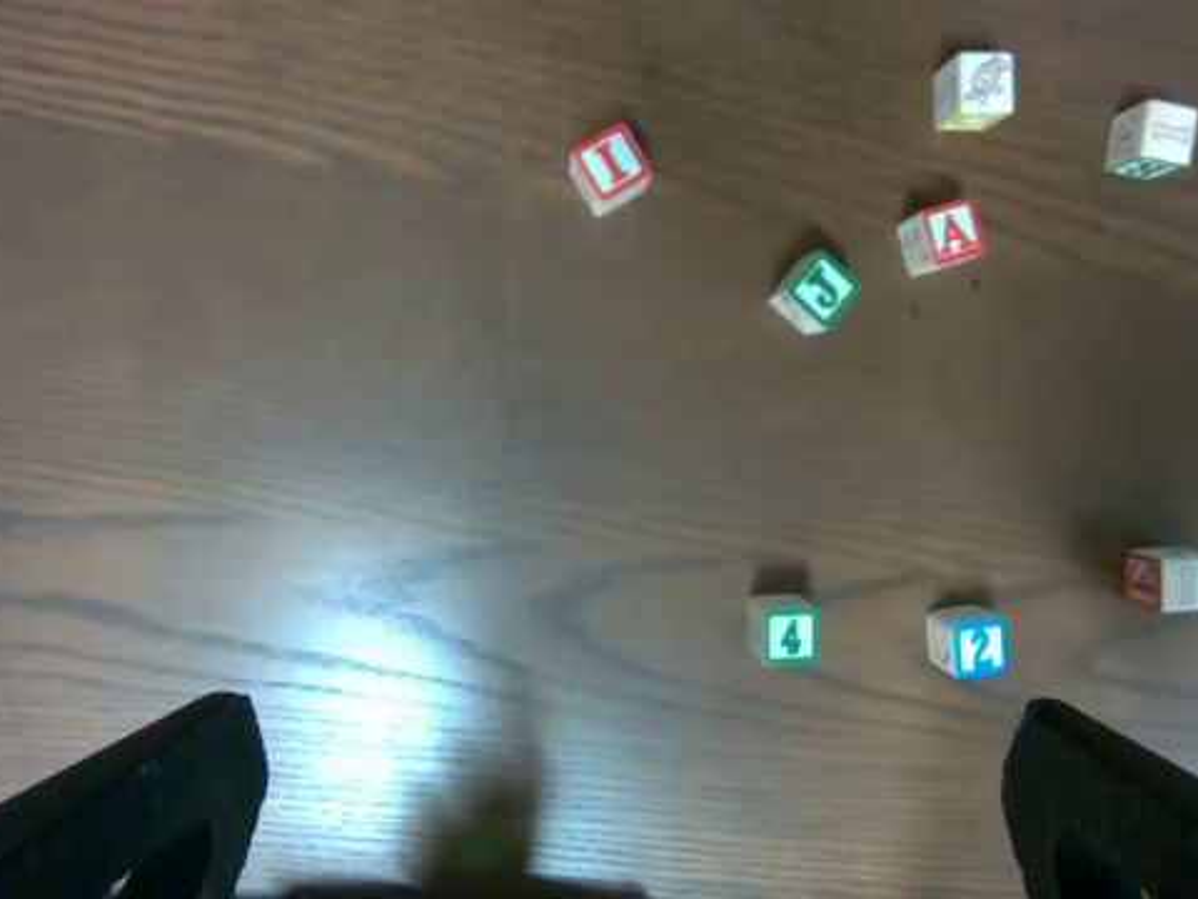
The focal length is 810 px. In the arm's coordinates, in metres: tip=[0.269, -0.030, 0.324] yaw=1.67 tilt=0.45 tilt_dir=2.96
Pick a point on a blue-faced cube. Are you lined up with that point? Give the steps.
Blue-faced cube: pixel (967, 628)
Spot straight below the gripper: (540, 495)
Gap right in the picture ≈ 0.223 m
Gap up in the picture ≈ -0.067 m
Picture right, in the arm's axes = (cos(yaw), sin(yaw)) = (cos(1.67), sin(1.67)) = (-0.099, 0.995)
Picture up, in the arm's axes = (-sin(yaw), cos(yaw)) = (-0.995, -0.099)
Move = gap right × picture right + gap up × picture up = 0.223 × (-0.099, 0.995) + (-0.067) × (-0.995, -0.099) = (0.045, 0.229) m
Target = tip + move = (0.269, -0.030) + (0.045, 0.229) = (0.314, 0.199) m
Length of the move = √(0.045² + 0.229²) = 0.233 m
Lined up (within 0.02 m)? 0.233 ≥ 0.02, so no
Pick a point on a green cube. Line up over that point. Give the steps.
Green cube: pixel (817, 290)
Spot straight below the gripper: (540, 495)
Gap right in the picture ≈ 0.137 m
Gap up in the picture ≈ 0.106 m
Picture right, in the arm's axes = (cos(yaw), sin(yaw)) = (cos(1.67), sin(1.67)) = (-0.099, 0.995)
Picture up, in the arm's axes = (-sin(yaw), cos(yaw)) = (-0.995, -0.099)
Move = gap right × picture right + gap up × picture up = 0.137 × (-0.099, 0.995) + 0.106 × (-0.995, -0.099) = (-0.119, 0.126) m
Target = tip + move = (0.269, -0.030) + (-0.119, 0.126) = (0.150, 0.096) m
Length of the move = √((-0.119)² + 0.126²) = 0.173 m
Lined up before the move (within 0.02 m)? 0.173 ≥ 0.02, so no
